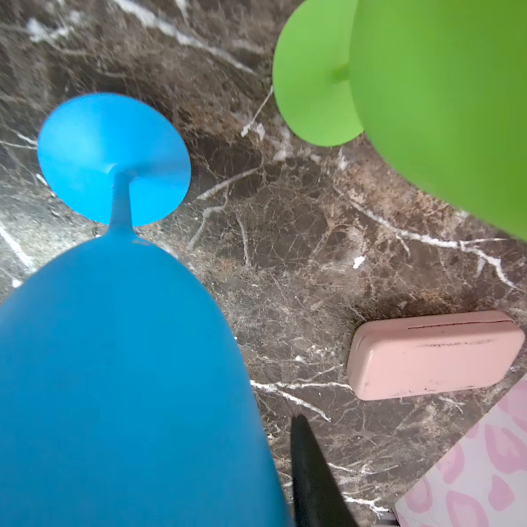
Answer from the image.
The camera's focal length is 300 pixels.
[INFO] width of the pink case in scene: 7 cm
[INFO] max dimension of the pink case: 17 cm
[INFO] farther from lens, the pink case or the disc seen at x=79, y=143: The pink case
